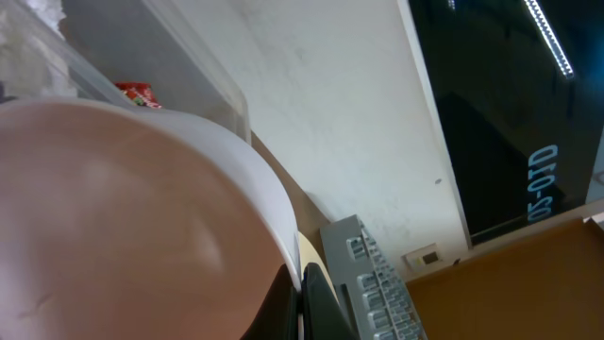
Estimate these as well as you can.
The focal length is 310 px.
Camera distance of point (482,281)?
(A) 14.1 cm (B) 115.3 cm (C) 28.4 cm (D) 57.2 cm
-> B
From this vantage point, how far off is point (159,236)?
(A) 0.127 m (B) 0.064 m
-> A
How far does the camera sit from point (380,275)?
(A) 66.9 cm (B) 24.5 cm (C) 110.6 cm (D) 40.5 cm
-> A
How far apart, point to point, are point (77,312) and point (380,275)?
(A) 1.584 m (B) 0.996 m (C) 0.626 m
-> C
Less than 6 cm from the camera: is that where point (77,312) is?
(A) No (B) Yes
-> A
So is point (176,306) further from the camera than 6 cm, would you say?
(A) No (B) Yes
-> B
